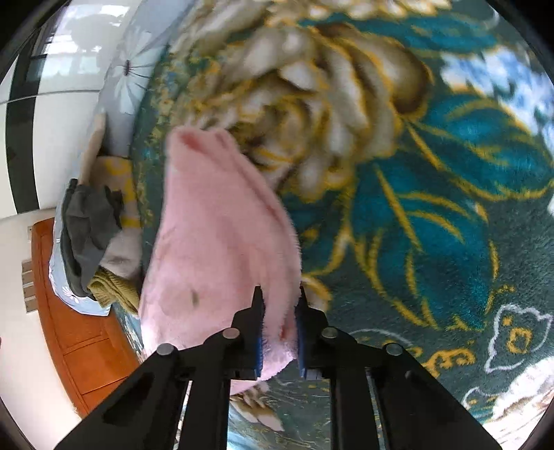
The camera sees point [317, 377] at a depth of 6.5 cm.
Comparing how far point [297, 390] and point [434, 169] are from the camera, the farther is point [297, 390].
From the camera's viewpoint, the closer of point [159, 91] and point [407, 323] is point [407, 323].
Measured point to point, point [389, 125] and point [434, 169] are 3.0 cm apart.
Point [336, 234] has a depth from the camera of 11.1 cm.
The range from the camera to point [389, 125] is 8.3 cm.
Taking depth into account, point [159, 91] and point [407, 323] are 37.4 cm apart.
